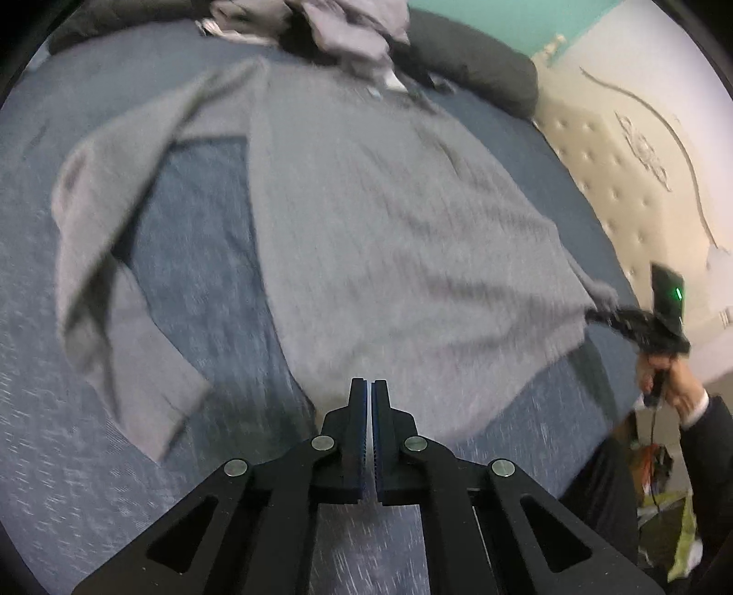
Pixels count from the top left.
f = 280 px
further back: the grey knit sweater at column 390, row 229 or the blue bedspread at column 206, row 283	grey knit sweater
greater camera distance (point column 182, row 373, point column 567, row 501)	point column 567, row 501
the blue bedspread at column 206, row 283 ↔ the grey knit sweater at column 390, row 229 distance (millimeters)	165
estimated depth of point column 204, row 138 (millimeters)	205
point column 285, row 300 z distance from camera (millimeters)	201
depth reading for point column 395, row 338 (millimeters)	222
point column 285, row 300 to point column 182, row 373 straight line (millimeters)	91
